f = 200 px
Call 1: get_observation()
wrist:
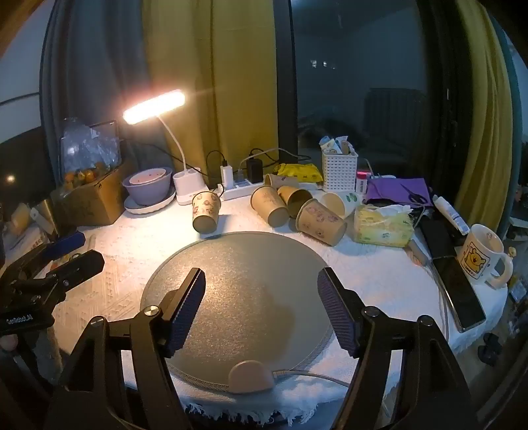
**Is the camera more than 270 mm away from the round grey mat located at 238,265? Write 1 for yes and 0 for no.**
1

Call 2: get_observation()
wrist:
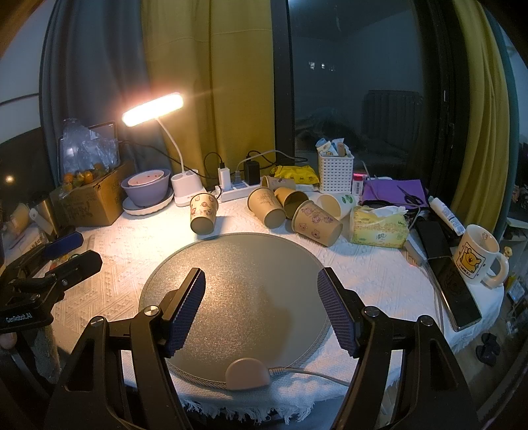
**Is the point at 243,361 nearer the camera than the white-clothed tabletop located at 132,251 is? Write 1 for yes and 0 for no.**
1

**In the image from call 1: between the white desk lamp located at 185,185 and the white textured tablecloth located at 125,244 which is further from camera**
the white desk lamp

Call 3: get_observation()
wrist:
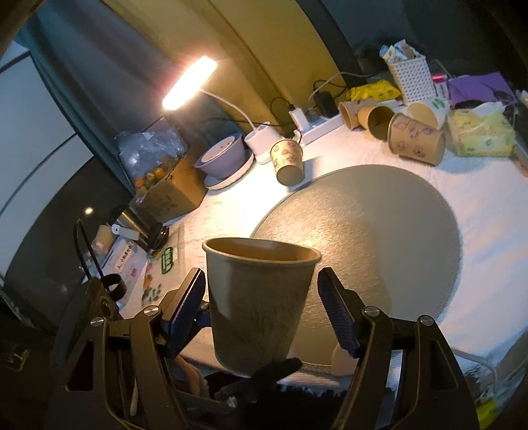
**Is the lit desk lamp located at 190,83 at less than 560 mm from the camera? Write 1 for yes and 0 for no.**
1

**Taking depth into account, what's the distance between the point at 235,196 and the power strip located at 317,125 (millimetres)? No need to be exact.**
277 mm

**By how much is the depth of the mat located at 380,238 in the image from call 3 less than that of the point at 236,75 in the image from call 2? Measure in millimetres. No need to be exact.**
250 mm

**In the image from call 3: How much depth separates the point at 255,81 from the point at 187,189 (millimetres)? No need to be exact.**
96 mm

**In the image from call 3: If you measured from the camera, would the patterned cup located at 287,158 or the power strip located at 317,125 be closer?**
the patterned cup

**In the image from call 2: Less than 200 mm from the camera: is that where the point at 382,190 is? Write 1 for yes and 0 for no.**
0

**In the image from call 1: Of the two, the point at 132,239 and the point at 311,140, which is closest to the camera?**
the point at 132,239

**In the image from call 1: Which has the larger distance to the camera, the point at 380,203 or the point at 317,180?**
the point at 317,180

